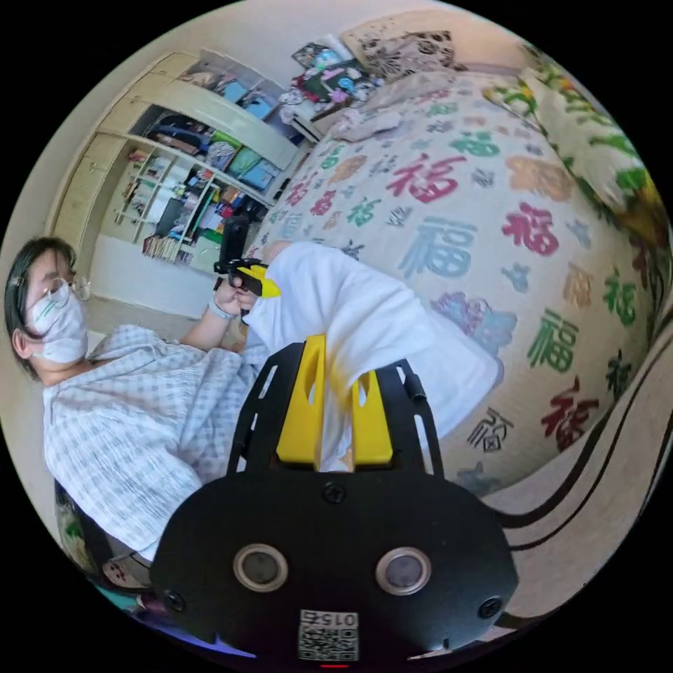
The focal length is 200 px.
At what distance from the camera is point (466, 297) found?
30.0 centimetres

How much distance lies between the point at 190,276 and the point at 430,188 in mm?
3195

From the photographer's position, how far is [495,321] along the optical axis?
0.258m

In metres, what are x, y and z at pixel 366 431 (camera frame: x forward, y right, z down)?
(0.065, 0.012, 0.033)

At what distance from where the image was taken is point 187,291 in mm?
2477

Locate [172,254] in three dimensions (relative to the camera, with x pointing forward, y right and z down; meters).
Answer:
(1.720, -1.903, -0.998)

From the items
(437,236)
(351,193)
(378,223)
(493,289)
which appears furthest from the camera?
(351,193)

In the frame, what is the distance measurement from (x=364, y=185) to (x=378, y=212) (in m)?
0.172

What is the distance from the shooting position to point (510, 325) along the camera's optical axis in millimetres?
237

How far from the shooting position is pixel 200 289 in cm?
261.4

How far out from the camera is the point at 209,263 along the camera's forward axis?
6.812 feet

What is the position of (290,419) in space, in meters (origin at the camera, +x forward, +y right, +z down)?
(0.069, -0.016, 0.030)

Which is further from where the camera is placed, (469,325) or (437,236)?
(437,236)

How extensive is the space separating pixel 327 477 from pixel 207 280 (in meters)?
3.392

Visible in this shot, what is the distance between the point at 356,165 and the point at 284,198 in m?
0.518

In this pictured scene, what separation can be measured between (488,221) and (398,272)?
23.5cm

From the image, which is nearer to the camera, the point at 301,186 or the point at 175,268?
the point at 301,186

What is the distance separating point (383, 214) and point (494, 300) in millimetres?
363

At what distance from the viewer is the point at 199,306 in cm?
273.2

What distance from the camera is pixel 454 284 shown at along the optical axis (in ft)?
1.047

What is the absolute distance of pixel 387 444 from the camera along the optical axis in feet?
0.199

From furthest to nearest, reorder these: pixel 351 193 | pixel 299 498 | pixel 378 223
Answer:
pixel 351 193 → pixel 378 223 → pixel 299 498

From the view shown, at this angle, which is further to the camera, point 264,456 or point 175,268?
point 175,268
